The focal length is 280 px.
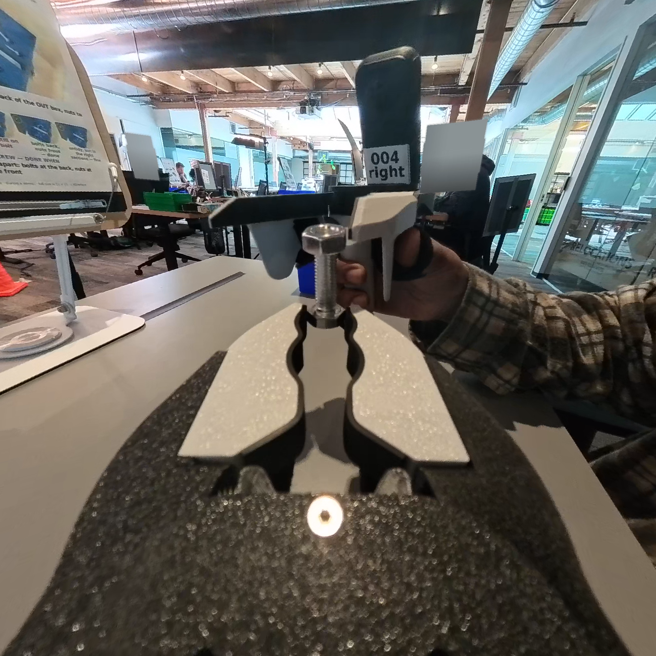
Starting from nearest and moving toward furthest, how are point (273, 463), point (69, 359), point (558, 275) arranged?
point (273, 463) < point (69, 359) < point (558, 275)

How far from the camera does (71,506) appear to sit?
0.194m

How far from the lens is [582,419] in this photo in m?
0.363

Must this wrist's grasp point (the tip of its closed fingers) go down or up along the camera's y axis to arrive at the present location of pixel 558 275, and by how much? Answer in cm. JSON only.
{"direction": "up", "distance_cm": 62.0}

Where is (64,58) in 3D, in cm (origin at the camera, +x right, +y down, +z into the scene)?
(-32.8, -33.4, 34.2)

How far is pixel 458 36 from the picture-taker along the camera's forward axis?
3095mm

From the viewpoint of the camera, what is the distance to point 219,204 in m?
2.399

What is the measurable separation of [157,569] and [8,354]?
467 mm

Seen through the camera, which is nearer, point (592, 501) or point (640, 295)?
point (592, 501)

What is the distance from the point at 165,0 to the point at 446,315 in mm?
5284

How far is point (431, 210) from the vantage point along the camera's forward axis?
0.178 m

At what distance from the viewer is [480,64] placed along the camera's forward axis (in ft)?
9.690

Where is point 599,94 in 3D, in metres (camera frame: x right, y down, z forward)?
(3.299, -2.834, 3.345)

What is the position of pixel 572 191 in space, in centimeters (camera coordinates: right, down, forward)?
(279.0, -156.0, 314.5)

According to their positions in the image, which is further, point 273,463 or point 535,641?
point 273,463

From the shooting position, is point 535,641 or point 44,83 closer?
point 535,641

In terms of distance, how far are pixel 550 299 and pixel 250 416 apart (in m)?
0.361

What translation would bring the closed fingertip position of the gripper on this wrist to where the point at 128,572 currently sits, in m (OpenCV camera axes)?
(-0.030, 0.048, -0.101)

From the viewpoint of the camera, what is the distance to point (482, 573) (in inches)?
1.71

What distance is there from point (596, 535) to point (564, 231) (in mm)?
4290

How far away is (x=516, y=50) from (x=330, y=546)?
541.9 centimetres

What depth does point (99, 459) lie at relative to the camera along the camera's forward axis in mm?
228

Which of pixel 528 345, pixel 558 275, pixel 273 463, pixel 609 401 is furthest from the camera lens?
pixel 558 275

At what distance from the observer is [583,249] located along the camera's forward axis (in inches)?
116.70

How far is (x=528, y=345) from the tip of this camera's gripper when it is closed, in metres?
0.257

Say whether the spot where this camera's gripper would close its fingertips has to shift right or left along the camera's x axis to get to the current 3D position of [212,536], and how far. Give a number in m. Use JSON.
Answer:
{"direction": "left", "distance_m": 0.019}

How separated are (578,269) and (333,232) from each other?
3980mm
